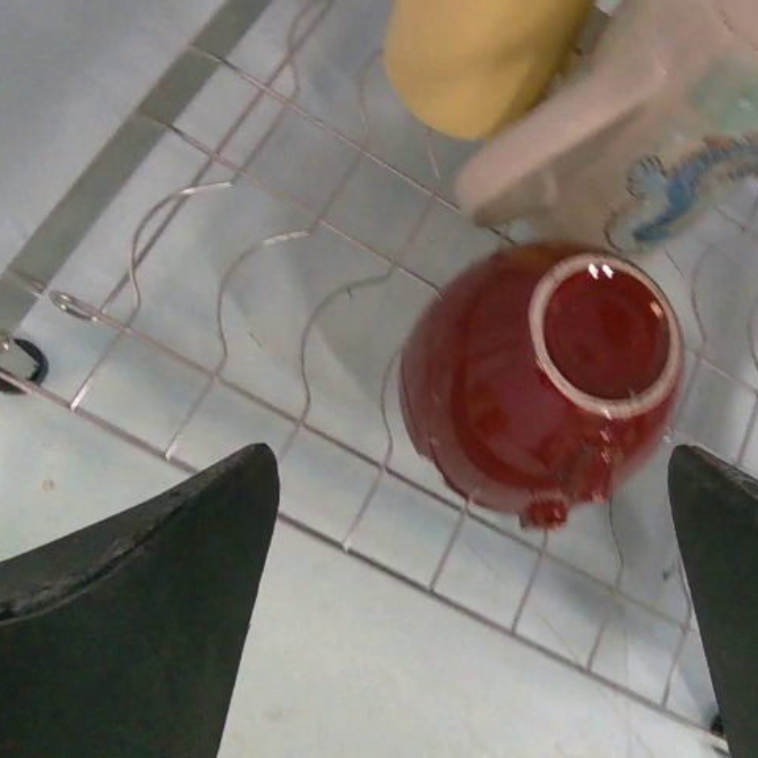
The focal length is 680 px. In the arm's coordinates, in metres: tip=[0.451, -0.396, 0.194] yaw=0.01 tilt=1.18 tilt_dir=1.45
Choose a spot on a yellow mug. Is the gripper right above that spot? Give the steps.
Yellow mug: at (484, 57)
Where the gripper would land: (356, 522)
Offset right in the picture: about 0.029 m
Offset up in the picture: about 0.178 m
Picture right, in the arm's axes = (cos(yaw), sin(yaw)) = (cos(0.01), sin(0.01)) = (1.000, 0.010)
Picture up, in the arm's axes = (-sin(yaw), cos(yaw)) = (-0.010, 1.000)
Move = offset right * picture right + offset up * picture up = 0.029 * (1.000, 0.010) + 0.178 * (-0.010, 1.000) = (0.027, 0.178) m
New position = tip + move = (0.451, -0.396) + (0.027, 0.178) = (0.478, -0.218) m
Distance to move = sqrt(0.027^2 + 0.178^2) = 0.180 m
Lined up (within 0.02 m)? 0.180 >= 0.02, so no
